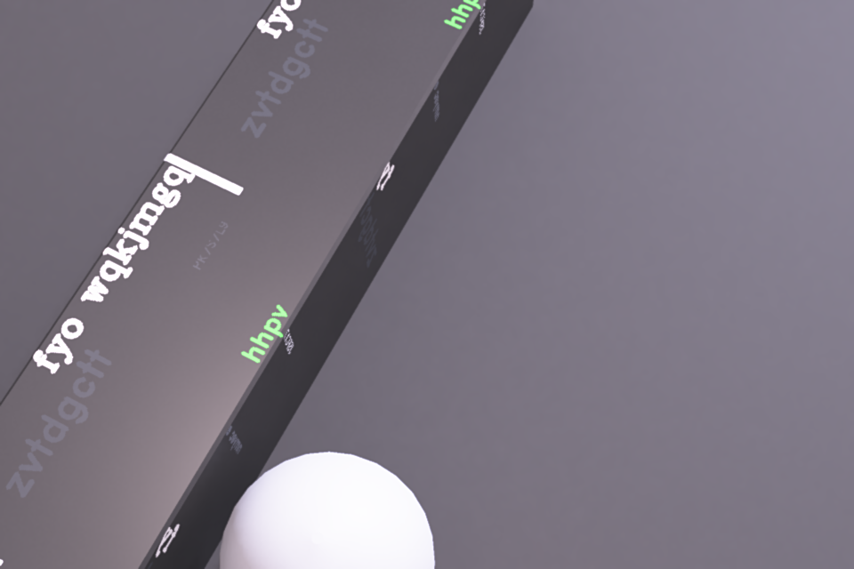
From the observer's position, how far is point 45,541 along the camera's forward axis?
0.794 feet

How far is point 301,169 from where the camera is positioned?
0.271 meters

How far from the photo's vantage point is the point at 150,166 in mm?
319

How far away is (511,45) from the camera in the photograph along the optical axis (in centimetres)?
33.1

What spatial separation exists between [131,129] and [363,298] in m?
0.074

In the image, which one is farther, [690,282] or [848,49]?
[848,49]

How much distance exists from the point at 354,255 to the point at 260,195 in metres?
0.025

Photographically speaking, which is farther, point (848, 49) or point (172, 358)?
point (848, 49)

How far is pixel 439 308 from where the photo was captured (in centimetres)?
30.3

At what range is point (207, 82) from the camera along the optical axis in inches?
12.92

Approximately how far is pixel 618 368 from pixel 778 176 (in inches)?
2.53

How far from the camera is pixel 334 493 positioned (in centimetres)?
24.5

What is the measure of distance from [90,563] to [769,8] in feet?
0.707

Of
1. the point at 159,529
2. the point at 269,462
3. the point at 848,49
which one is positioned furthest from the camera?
the point at 848,49

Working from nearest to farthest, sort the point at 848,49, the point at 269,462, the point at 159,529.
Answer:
the point at 159,529 → the point at 269,462 → the point at 848,49

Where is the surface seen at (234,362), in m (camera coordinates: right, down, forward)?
(-0.038, 0.015, 0.255)

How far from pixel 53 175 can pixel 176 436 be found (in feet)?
0.324

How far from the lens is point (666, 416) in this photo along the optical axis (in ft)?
0.960

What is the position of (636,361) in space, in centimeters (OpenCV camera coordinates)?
(4.8, 1.8, 29.8)

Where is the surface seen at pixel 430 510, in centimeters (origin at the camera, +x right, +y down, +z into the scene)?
(0.1, 5.0, 28.5)

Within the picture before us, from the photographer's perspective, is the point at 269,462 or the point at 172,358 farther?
the point at 269,462

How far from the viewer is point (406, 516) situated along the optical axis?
0.821 feet

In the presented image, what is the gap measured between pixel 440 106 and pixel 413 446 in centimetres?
7.7
